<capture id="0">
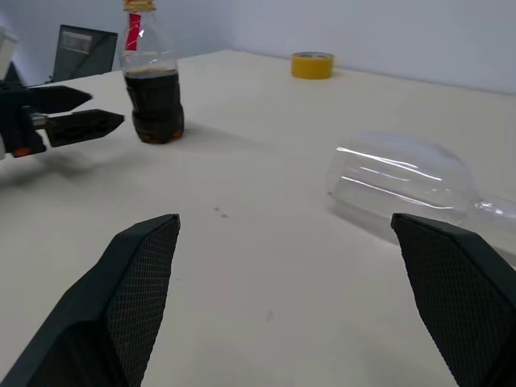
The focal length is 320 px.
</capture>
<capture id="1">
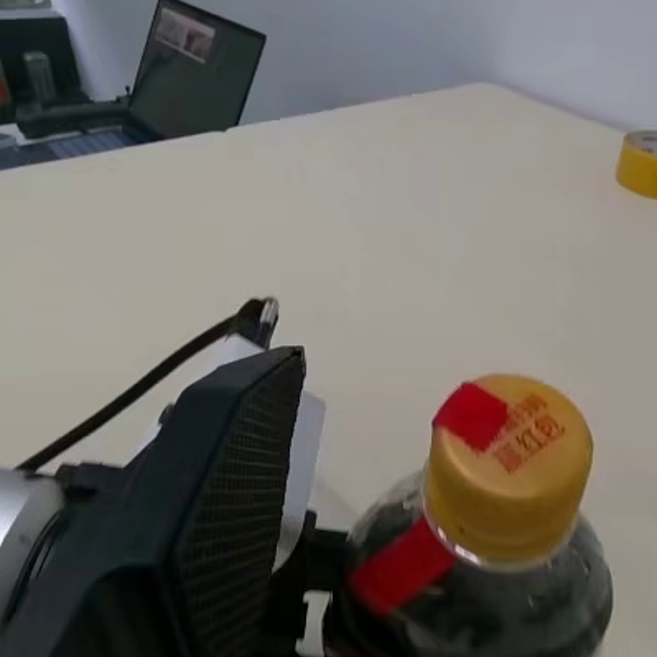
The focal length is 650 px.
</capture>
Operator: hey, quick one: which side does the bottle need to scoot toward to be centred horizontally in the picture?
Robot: left
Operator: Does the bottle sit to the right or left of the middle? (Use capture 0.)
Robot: left
